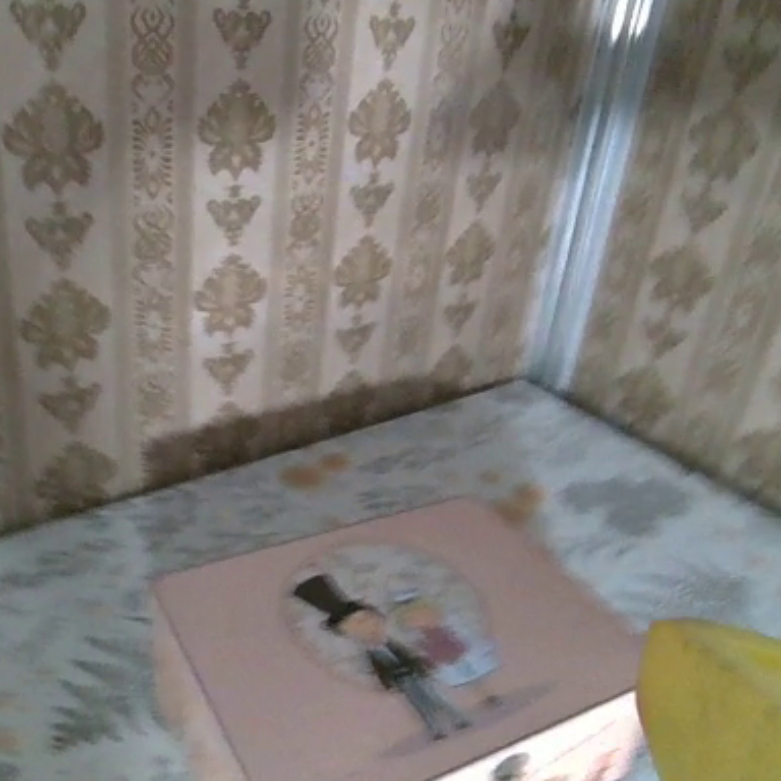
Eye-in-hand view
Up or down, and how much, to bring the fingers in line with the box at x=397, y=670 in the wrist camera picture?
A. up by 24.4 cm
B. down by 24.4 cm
B
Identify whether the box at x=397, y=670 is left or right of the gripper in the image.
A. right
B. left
A
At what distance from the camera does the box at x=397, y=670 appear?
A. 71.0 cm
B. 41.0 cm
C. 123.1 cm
B
